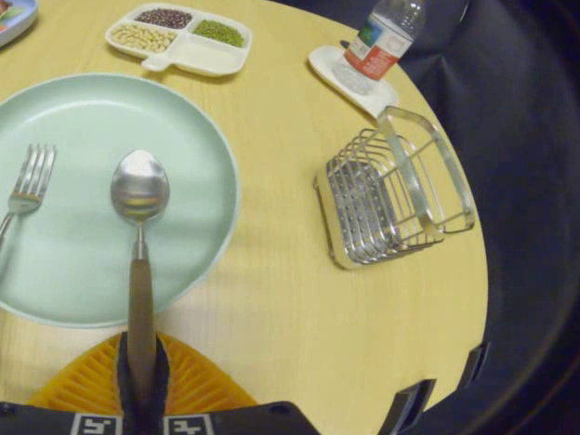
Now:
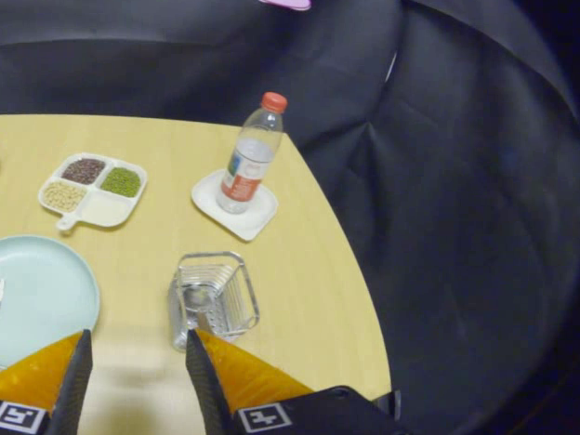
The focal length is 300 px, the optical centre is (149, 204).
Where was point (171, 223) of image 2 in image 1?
[292, 87]
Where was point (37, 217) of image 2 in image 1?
[104, 60]
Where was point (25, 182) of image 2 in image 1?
[79, 30]
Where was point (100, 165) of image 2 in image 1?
[186, 16]
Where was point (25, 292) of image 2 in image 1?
[93, 159]
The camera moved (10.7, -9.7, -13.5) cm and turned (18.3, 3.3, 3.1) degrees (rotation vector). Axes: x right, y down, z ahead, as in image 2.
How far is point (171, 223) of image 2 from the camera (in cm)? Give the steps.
Match in image 1: (292, 87)
Lens distortion: too large to triangulate
Estimated depth: about 47.5 cm
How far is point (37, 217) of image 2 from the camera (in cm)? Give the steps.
Match in image 1: (104, 60)
Lens distortion: too large to triangulate
Estimated depth: about 46.1 cm
